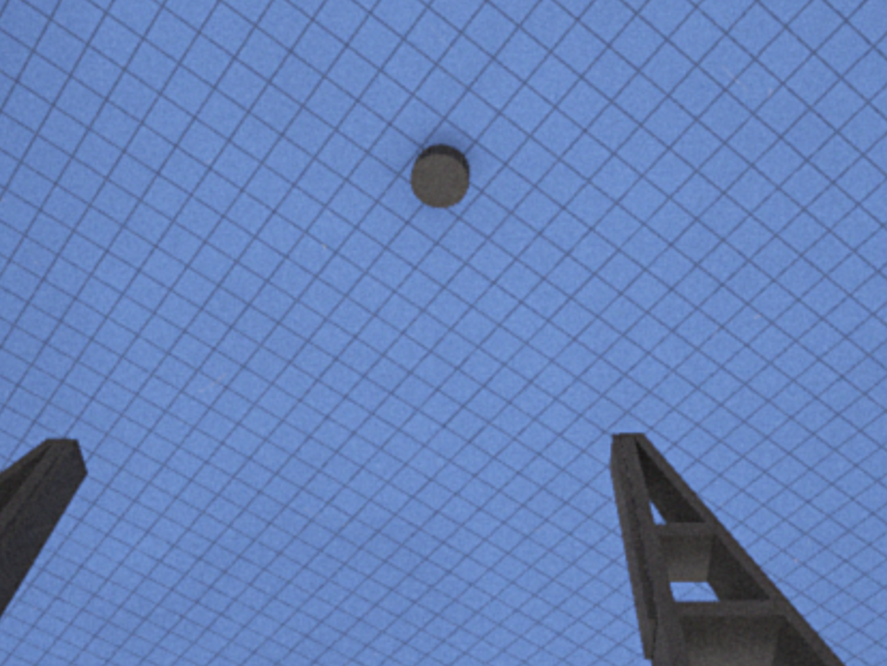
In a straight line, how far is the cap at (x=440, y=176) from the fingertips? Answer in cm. 19.0 centimetres
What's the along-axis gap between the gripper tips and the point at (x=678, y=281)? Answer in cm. 19.5 centimetres
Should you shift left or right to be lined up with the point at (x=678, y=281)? Right
